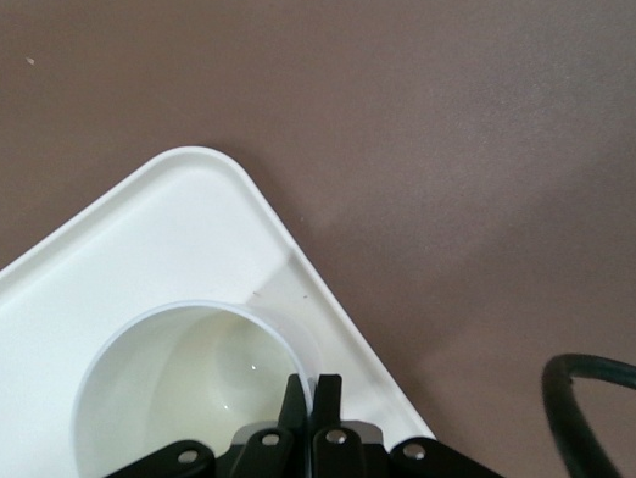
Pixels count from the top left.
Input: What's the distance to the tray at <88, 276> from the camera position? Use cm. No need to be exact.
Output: ~24 centimeters
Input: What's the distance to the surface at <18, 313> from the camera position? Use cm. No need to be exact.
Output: ~24 centimeters
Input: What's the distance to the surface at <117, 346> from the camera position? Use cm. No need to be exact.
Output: ~16 centimeters
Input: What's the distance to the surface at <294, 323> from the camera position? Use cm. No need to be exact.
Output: ~22 centimeters
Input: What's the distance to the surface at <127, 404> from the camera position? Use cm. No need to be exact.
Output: ~17 centimeters
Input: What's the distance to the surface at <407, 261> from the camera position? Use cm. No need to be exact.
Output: ~22 centimeters
